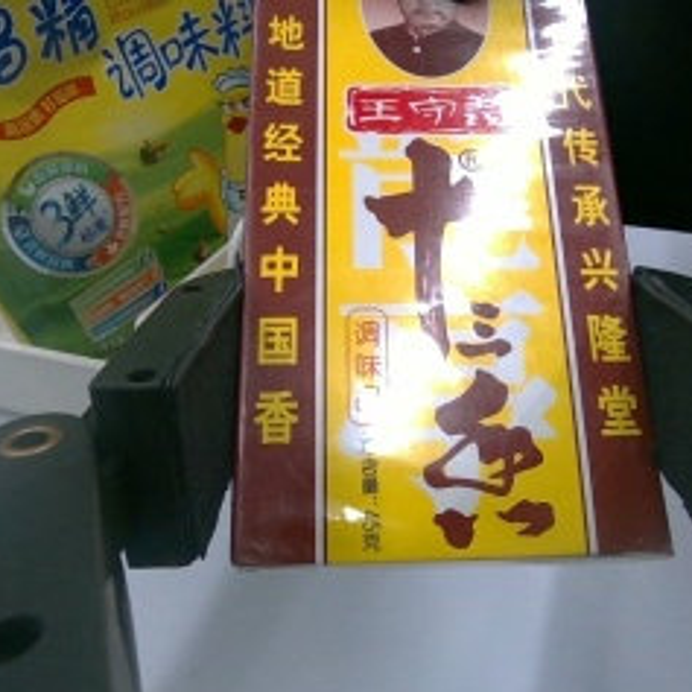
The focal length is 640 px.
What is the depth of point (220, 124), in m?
0.235
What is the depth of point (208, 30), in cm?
22.1
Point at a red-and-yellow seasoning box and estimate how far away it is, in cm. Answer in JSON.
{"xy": [445, 439], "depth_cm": 8.0}
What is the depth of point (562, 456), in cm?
8.0
